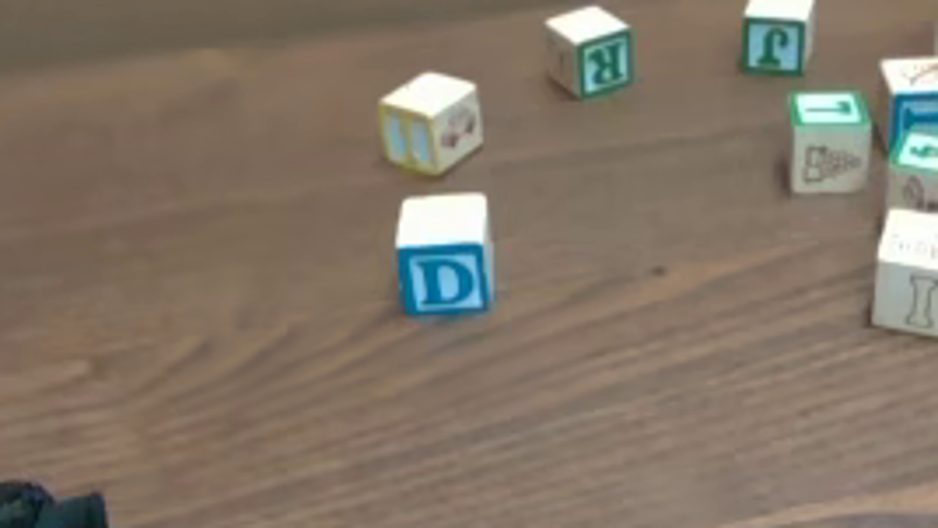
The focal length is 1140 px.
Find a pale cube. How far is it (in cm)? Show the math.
Location: (929, 246)
Opposite edges: (917, 334), (934, 213)
Size in pixels = sqrt((934 - 917)**2 + (334 - 213)**2) = 122 px
Actual size ~ 4.0 cm
Depth = focal length * actual size / size in pixels = 1140 * 4.0 / 122 = 37.4 cm
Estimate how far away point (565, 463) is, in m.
0.333
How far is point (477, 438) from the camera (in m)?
0.343
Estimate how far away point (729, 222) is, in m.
0.439
